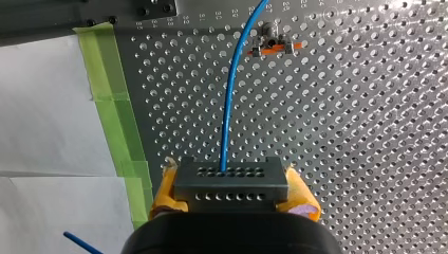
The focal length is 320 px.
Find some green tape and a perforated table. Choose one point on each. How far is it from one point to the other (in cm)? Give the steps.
Green tape: pixel (113, 106), depth ≈ 44.2 cm
Perforated table: pixel (370, 131), depth ≈ 42.1 cm
Gap in the image plane ≈ 34.8 cm
Depth gap = 44.2 - 42.1 = 2.1 cm
Distance = √(gap in the image plane² + depth gap²) = √(34.8² + 2.1²) = 34.9 cm
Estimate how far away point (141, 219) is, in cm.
51.2
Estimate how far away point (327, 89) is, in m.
0.403
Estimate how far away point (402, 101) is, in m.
0.399
